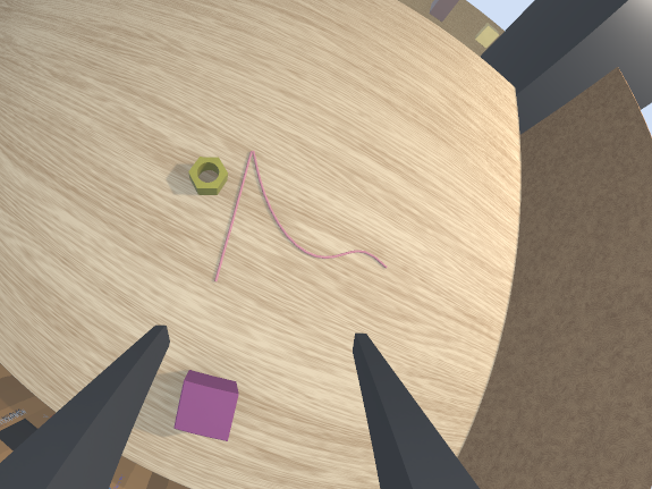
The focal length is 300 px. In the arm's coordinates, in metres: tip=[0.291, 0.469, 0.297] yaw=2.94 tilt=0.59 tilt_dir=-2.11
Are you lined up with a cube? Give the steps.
Cube: pixel (206, 405)
Going straight down, the gripper lands at: (233, 317)
Error right in the image ≈ -0.026 m
Error up in the image ≈ -0.083 m
Image right, in the arm's axes = (cos(yaw), sin(yaw)) = (cos(2.94), sin(2.94)) = (-0.980, 0.200)
Image up, in the arm's axes = (-sin(yaw), cos(yaw)) = (-0.200, -0.980)
Move = error right × image right + error up × image up = -0.026 × (-0.980, 0.200) + (-0.083) × (-0.200, -0.980) = (0.042, 0.076) m
Goal = tip + move = (0.291, 0.469) + (0.042, 0.076) = (0.333, 0.545) m
Distance to move = √(0.042² + 0.076²) = 0.087 m
Lined up (within 0.02 m)? 0.087 ≥ 0.02, so no
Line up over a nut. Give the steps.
Nut: pixel (208, 166)
Going straight down, the gripper lands at: (233, 317)
Error right in the image ≈ -0.041 m
Error up in the image ≈ 0.165 m
Image right, in the arm's axes = (cos(yaw), sin(yaw)) = (cos(2.94), sin(2.94)) = (-0.980, 0.200)
Image up, in the arm's axes = (-sin(yaw), cos(yaw)) = (-0.200, -0.980)
Move = error right × image right + error up × image up = -0.041 × (-0.980, 0.200) + 0.165 × (-0.200, -0.980) = (0.007, -0.170) m
Goal = tip + move = (0.291, 0.469) + (0.007, -0.170) = (0.298, 0.299) m
Distance to move = √(0.007² + (-0.170)²) = 0.170 m
Lined up already (within 0.02 m)? 0.170 ≥ 0.02, so no
